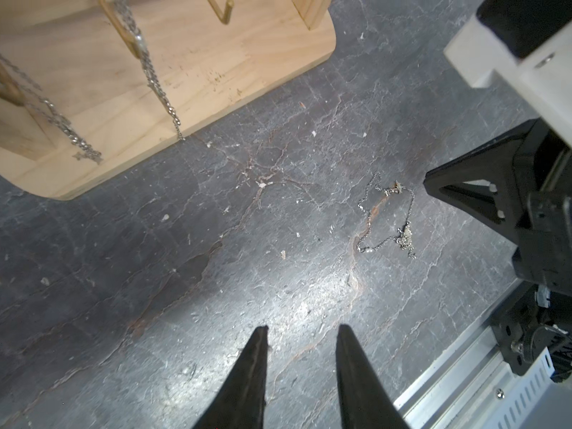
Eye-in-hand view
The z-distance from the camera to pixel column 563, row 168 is 0.112 m.
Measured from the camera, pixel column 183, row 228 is 0.175 m away.
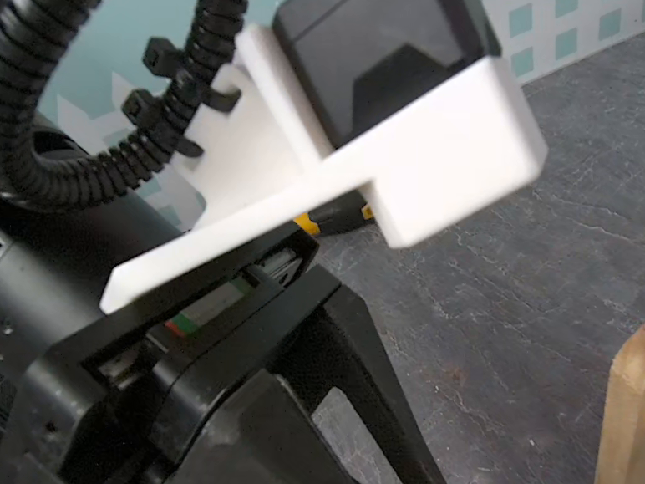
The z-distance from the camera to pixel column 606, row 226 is 0.468 m.
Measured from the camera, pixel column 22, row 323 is 0.141 m away.
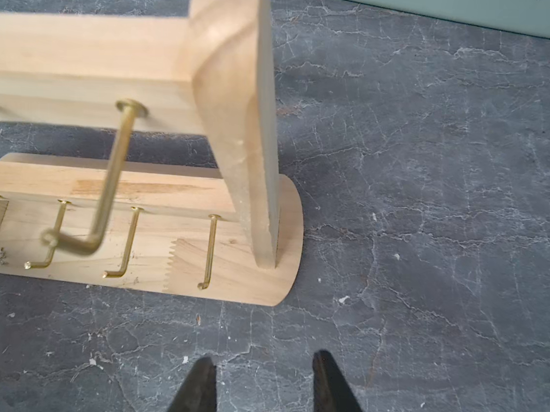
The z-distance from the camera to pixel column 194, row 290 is 0.232 m.
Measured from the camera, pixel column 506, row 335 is 0.225 m away.
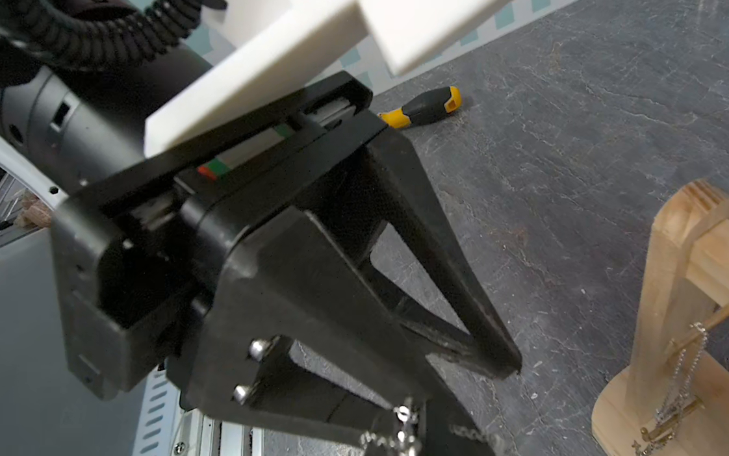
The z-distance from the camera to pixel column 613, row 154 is 0.401 m.
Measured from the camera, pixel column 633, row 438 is 0.269 m away.
